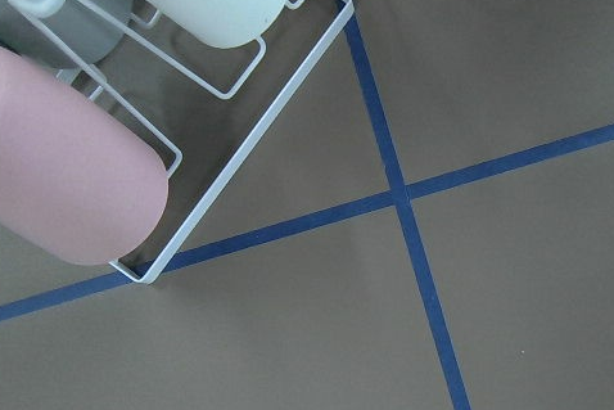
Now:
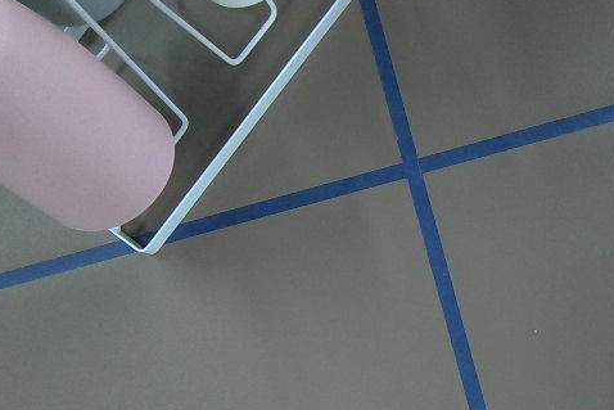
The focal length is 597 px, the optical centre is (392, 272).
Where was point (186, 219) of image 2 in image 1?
[182, 249]
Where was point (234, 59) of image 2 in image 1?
[225, 94]
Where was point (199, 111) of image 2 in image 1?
[192, 143]
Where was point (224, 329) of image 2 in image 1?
[219, 356]
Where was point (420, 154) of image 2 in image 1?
[407, 182]
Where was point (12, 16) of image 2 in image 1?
[8, 68]
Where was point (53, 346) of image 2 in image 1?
[54, 375]
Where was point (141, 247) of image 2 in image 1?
[139, 277]
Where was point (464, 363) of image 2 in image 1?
[454, 384]
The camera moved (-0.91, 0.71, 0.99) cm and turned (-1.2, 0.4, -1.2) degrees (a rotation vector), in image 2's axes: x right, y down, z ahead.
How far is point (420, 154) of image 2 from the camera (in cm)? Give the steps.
Same point in image 1: (407, 182)
Lens distortion: small
With the camera's turn undone = (407, 182) rotated by (1.2, -0.4, 1.2) degrees = (405, 169)
Disparity in x = 405 − 420 = -15 px
Pixels from centre = 405 − 392 = 13 px
Depth = (focal length × move right − pixels from centre × move ahead) ÷ disparity = (597 × (-0.91) − 13 × 0.99) ÷ (-15) = (-543.27 − 12.87) ÷ (-15) = -556.14 ÷ (-15) = 37.1 cm
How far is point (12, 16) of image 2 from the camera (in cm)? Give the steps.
Same point in image 1: (8, 68)
Lens distortion: small
With the camera's turn undone = (8, 68) rotated by (1.2, -0.4, 1.2) degrees = (4, 45)
Disparity in y = 45 − 16 = 29 px
Pixels from centre = 45 − 272 = -227 px
Depth = (focal length × move down − pixels from centre × move ahead) ÷ disparity = (597 × 0.71 − (-227) × 0.99) ÷ 29 = (423.87 − (-224.73)) ÷ 29 = 648.6 ÷ 29 = 22.4 cm
